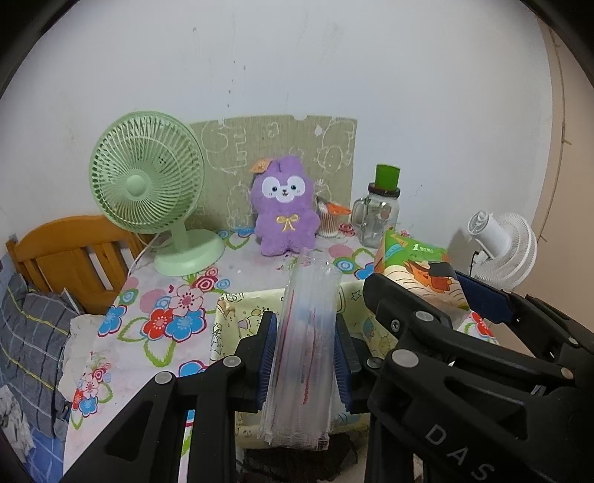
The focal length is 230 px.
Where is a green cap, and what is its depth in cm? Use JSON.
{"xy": [386, 175], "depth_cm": 43.2}
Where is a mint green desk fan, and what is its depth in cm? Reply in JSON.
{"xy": [147, 163], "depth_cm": 26.1}
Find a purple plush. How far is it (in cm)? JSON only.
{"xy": [287, 222], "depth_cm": 46.2}
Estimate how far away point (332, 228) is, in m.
0.547
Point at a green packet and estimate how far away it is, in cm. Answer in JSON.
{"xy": [417, 265], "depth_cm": 12.5}
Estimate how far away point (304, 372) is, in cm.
9.4
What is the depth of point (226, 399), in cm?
6.0
